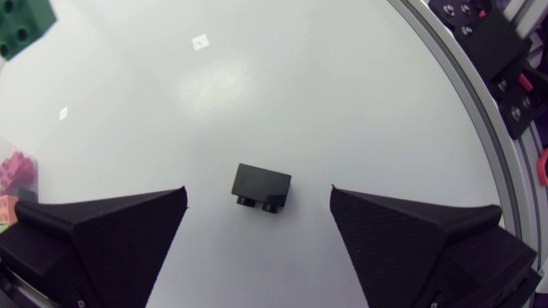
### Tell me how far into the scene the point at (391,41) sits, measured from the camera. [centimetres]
About 19.1 centimetres from the camera.

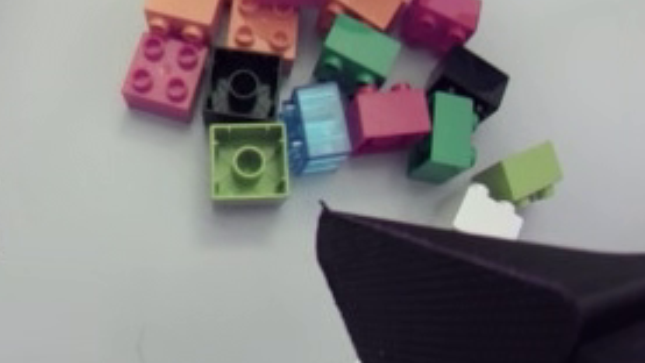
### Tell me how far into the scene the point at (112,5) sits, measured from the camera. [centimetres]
About 23.9 centimetres from the camera.

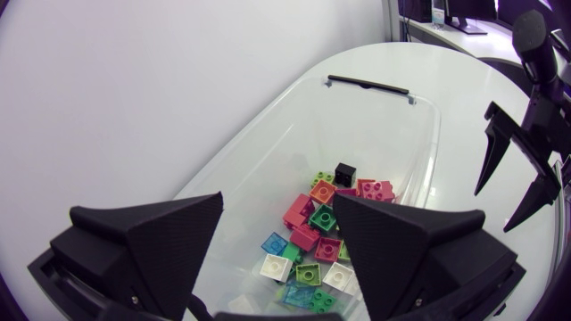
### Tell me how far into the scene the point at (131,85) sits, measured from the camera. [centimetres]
About 30.9 centimetres from the camera.

